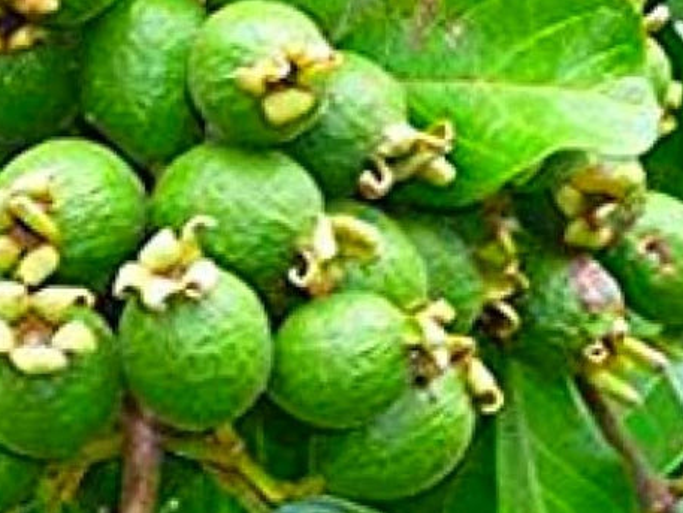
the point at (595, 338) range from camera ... 87.0 cm
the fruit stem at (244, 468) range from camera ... 82.5 cm
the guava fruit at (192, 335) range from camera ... 77.3 cm
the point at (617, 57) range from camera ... 84.3 cm
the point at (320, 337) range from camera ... 79.2 cm
